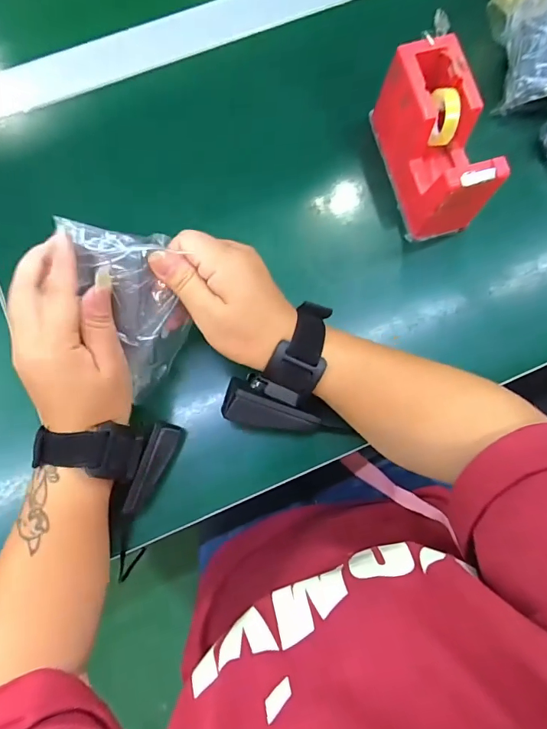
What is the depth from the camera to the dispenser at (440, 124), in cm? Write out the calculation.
Edges: (407, 43), (466, 228)
True size parallel to the image plane ≈ 16.0 cm
Size in pixels = √((466 − 407)² + (228 − 43)²) = 194 px
Focal length ≈ 430 px
Distance from the camera = focal length × true size ÷ size in pixels = 430 × 16.0 ÷ 194 = 35.5 cm
